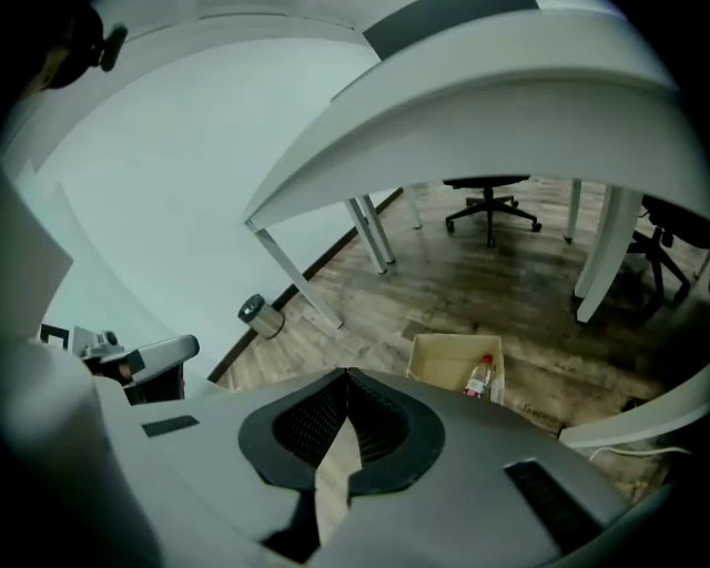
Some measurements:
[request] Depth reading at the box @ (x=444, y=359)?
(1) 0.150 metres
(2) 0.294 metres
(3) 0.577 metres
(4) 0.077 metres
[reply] 3
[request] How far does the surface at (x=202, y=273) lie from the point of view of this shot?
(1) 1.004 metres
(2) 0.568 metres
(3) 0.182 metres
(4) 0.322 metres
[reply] 1
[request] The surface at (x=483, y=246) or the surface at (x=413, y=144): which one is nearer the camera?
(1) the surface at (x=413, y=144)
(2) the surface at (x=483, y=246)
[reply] 1
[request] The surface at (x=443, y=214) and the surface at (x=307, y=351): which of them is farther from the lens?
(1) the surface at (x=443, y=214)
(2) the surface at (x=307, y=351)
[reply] 1
